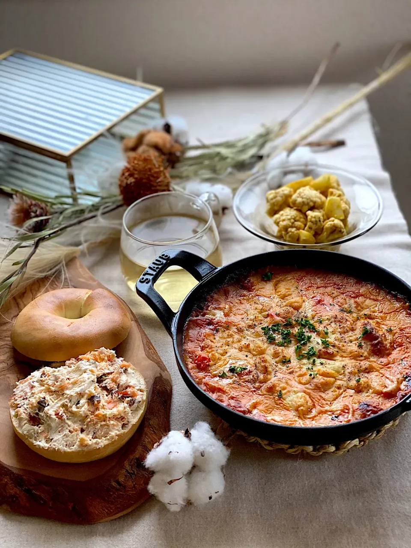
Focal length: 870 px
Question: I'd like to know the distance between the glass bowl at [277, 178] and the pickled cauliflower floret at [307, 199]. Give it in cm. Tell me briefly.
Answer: I get 8 cm.

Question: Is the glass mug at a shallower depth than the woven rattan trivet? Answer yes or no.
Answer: no

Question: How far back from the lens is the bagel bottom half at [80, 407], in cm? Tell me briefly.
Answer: That's 62 cm.

